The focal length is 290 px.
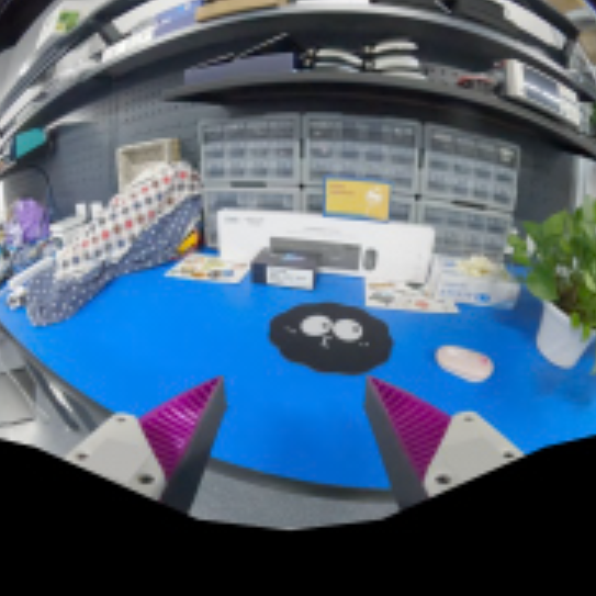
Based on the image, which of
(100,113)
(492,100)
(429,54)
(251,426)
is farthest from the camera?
(100,113)

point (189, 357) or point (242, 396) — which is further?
point (189, 357)

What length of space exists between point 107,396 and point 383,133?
2.469 ft

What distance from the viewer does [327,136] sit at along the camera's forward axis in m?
0.605

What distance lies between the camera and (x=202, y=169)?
0.720 meters

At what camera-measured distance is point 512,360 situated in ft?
1.325

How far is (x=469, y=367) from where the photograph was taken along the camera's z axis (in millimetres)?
376

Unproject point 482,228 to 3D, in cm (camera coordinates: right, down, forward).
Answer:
(48.5, -16.7, 62.5)

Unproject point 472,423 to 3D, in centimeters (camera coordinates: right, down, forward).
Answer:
(7.0, 5.2, 9.1)

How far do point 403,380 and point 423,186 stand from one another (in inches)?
18.45

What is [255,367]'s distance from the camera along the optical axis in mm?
422

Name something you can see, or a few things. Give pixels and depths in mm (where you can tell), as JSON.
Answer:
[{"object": "tan disc", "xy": [465, 363], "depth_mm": 382}, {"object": "small dark mouse", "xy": [317, 327], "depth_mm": 510}, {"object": "white cup", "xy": [558, 330]}, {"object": "blue table mat", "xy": [218, 363], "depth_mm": 425}, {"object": "white box", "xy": [317, 258], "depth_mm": 661}, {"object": "checkered cloth", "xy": [120, 225], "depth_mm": 638}]

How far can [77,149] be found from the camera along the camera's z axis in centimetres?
96.3

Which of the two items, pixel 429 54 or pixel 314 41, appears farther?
pixel 314 41

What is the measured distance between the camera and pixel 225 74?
1.698ft

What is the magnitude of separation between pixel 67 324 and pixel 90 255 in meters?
0.230

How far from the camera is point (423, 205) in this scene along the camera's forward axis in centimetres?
63.5

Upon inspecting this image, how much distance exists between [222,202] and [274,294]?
1.085 ft
